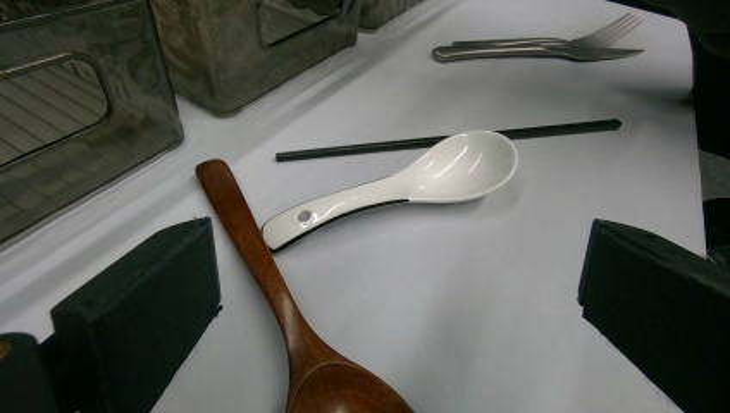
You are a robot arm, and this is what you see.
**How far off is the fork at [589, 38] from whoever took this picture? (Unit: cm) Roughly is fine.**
37

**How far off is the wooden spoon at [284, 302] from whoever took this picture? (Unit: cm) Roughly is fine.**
14

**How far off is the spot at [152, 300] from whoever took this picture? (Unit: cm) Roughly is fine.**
6

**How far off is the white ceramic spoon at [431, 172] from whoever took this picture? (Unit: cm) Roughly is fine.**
19

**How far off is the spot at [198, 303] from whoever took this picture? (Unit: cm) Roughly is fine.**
8

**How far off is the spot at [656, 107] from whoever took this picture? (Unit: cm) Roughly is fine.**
29

